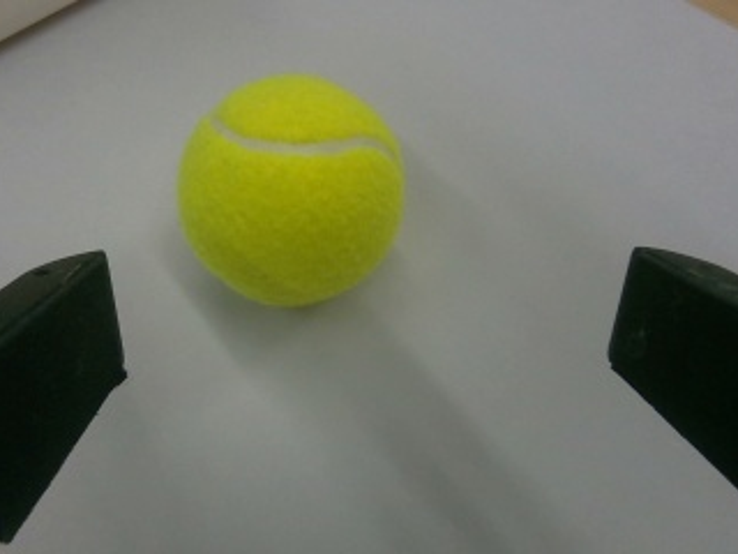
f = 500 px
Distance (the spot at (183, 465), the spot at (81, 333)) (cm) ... 8.9
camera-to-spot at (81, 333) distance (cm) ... 7.4
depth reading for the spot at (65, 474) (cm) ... 14.4
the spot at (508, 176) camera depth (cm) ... 20.2
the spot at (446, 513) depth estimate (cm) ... 14.6
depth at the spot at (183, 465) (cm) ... 14.7
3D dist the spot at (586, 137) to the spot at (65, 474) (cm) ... 22.6
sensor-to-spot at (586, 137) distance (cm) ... 21.3
